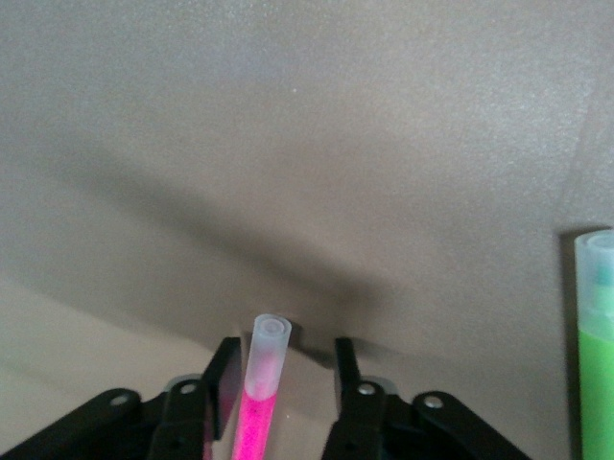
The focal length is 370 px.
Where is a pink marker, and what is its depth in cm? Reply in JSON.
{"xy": [271, 330], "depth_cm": 15.0}
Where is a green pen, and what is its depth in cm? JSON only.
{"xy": [593, 246], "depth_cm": 11.6}
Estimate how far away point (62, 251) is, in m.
0.160
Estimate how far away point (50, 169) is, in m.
0.145
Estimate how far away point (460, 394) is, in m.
0.153
